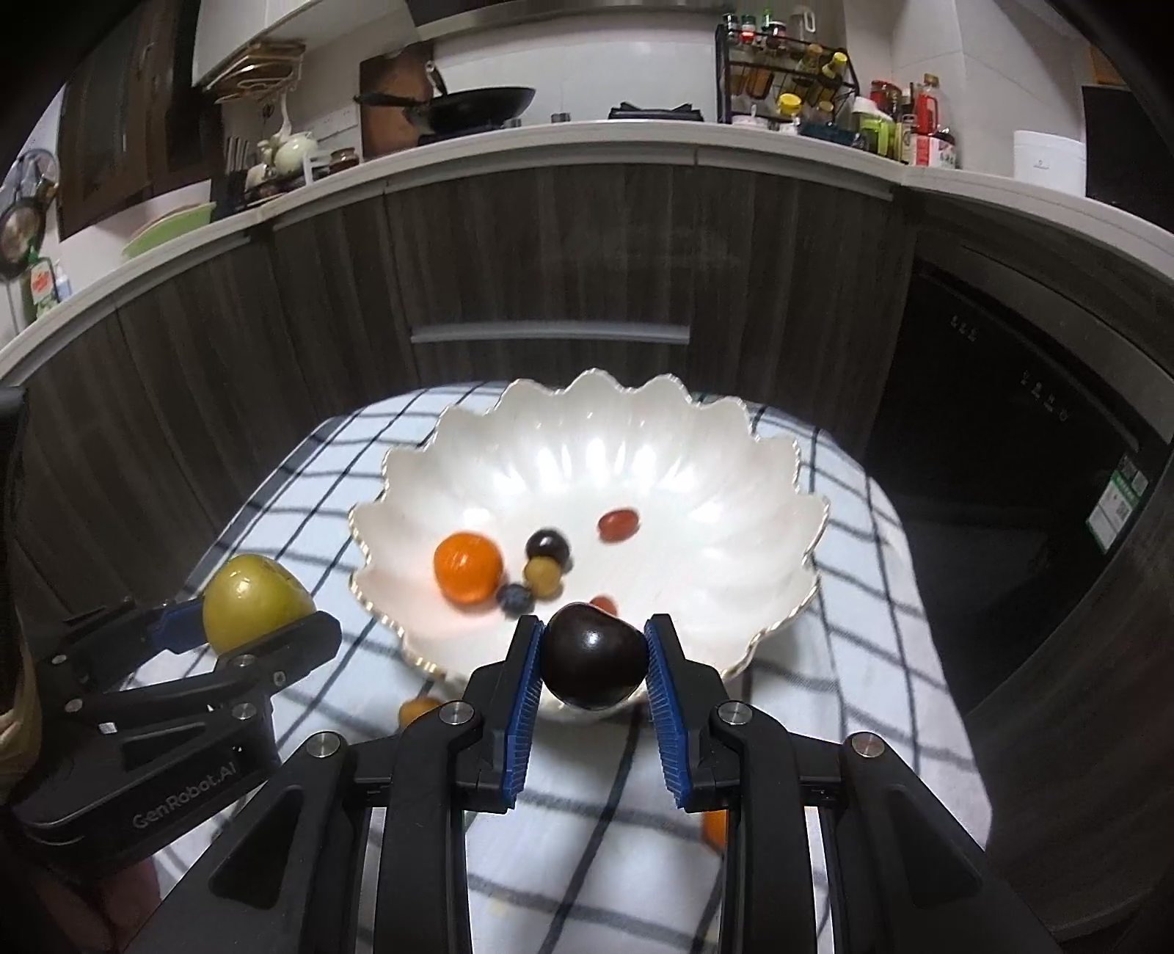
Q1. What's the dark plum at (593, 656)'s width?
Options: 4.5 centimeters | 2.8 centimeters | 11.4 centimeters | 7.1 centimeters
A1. 2.8 centimeters

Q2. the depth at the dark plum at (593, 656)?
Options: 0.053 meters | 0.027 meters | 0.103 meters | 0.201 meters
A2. 0.103 meters

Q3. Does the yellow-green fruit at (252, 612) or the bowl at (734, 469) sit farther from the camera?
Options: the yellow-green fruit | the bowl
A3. the bowl

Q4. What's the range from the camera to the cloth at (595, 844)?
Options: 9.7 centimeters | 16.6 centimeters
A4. 16.6 centimeters

